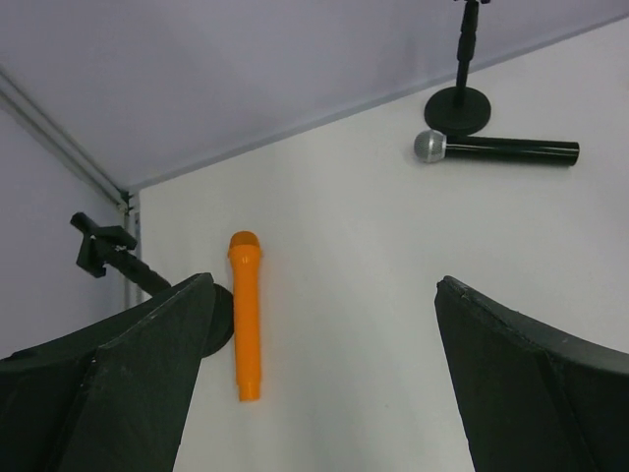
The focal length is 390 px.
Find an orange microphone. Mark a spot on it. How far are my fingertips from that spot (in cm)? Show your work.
Where the fingertips would meet: pixel (321, 286), depth ≈ 14.9 cm
Orange microphone: pixel (244, 315), depth ≈ 50.5 cm
Forward = object depth - fingertip depth = 50.5 - 14.9 = 35.6 cm
Right of the fingertips ≈ -10.0 cm
Down from the fingertips ≈ 8.4 cm
Total distance = √(forward² + right² + down²) = √(35.6² + (-10.0)² + 8.4²) = 37.9 cm
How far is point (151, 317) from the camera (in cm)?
10.0
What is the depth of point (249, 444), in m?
0.45
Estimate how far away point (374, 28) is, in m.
0.62
